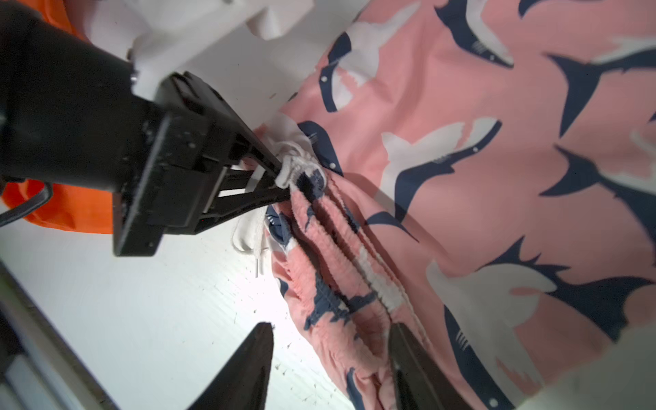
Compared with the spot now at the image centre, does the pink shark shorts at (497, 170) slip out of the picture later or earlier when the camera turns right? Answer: later
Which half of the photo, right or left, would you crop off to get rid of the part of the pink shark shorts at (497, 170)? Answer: right
